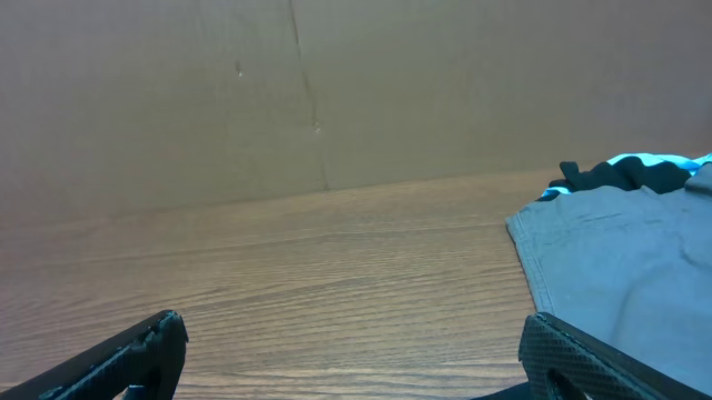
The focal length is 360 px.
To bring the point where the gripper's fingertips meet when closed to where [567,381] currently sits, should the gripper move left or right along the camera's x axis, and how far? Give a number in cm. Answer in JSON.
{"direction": "right", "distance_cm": 4.6}

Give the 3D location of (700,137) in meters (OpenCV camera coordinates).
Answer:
(0.542, -0.096, 0.559)

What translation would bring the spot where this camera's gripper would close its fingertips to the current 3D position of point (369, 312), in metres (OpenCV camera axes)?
(0.017, 0.079, 0.265)

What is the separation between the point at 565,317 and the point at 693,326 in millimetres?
80

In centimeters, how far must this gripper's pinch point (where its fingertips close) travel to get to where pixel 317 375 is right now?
24.0

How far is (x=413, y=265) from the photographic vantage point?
0.418 metres

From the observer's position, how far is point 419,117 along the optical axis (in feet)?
1.877

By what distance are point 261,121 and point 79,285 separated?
349 mm

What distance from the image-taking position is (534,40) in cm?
51.3

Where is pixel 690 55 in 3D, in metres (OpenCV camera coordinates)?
(0.478, -0.204, 0.508)

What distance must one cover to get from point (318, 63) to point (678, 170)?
50.1cm

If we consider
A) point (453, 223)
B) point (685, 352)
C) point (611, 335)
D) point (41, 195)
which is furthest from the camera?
point (41, 195)

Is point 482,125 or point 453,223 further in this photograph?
point 482,125

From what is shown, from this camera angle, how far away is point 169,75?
1.854 ft

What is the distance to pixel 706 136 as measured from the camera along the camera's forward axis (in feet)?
1.828

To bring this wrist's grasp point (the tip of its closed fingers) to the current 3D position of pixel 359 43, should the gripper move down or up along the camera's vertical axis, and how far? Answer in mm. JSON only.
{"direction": "up", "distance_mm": 262}

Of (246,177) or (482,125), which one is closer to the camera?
(482,125)

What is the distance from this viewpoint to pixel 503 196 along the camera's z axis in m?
0.527

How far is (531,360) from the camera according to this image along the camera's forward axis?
0.297 feet

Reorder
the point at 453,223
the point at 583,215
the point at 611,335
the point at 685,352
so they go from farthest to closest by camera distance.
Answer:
the point at 453,223
the point at 583,215
the point at 611,335
the point at 685,352

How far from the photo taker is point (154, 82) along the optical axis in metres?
0.572

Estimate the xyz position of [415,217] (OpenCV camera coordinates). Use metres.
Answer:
(0.089, 0.027, 0.514)

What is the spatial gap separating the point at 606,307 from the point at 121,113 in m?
0.711

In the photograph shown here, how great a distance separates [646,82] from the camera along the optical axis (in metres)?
0.528

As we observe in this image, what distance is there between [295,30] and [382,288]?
38.7 centimetres

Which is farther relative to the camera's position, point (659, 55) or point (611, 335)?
point (659, 55)

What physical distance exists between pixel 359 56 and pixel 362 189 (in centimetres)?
21.8
